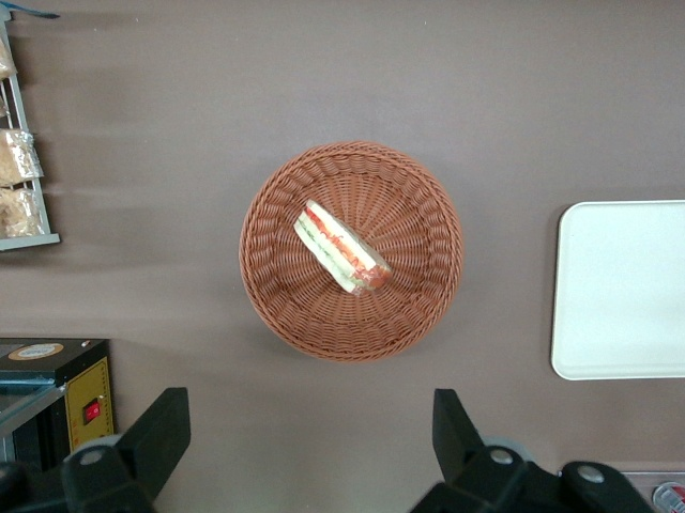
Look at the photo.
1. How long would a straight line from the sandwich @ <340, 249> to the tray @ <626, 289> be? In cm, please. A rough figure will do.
43 centimeters
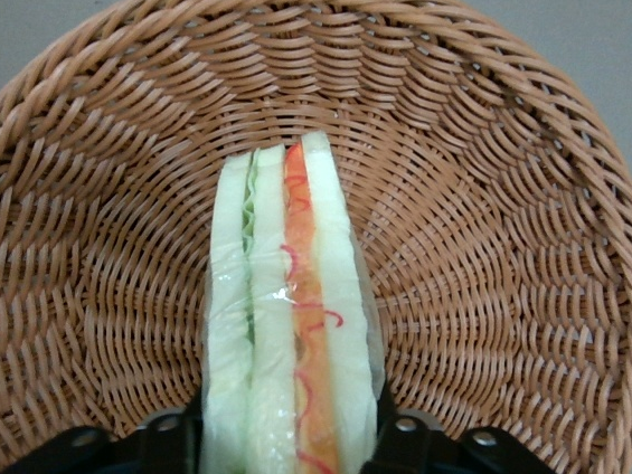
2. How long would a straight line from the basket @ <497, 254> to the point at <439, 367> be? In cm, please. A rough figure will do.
6 centimeters
